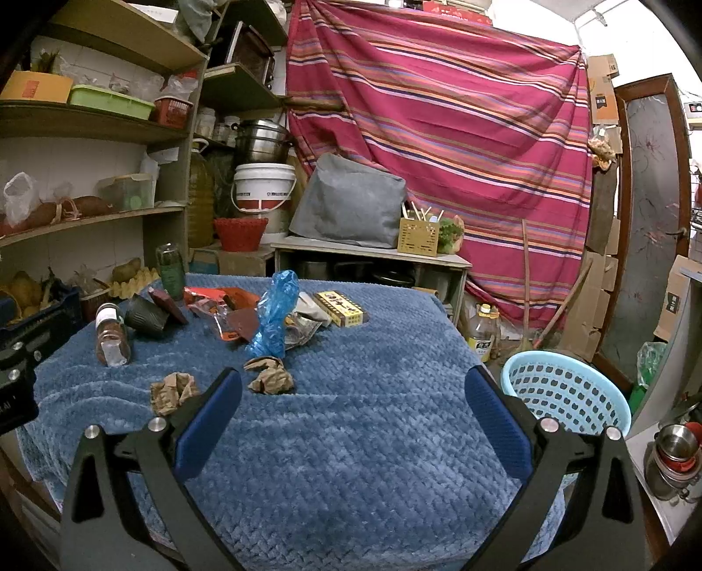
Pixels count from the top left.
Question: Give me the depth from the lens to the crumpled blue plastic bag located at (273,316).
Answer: It's about 33.9 centimetres away.

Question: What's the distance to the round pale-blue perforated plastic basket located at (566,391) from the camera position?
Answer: Around 36.4 centimetres.

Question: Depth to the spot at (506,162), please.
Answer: The depth is 117.5 centimetres.

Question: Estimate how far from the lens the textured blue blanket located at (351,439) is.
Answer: Estimated at 23.0 centimetres.

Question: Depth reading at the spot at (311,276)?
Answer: 112.6 centimetres, roughly.

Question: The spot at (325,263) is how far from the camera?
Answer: The camera is 112.4 centimetres from the spot at (325,263).

